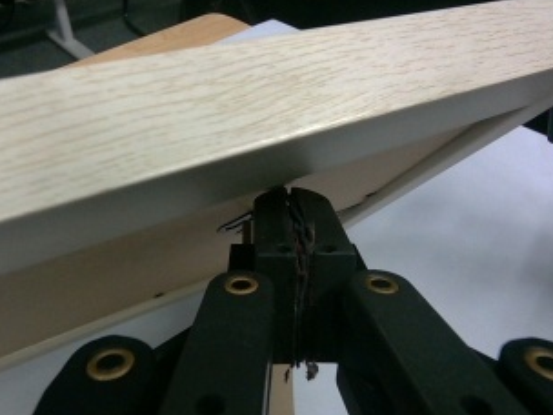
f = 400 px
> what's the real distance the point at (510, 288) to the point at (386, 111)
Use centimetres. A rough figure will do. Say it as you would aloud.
Twenty-three centimetres
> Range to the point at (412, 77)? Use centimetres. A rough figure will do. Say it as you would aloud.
Eleven centimetres
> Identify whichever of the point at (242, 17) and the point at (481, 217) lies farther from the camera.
The point at (242, 17)
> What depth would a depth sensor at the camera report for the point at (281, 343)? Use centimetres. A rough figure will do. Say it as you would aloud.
Eight centimetres
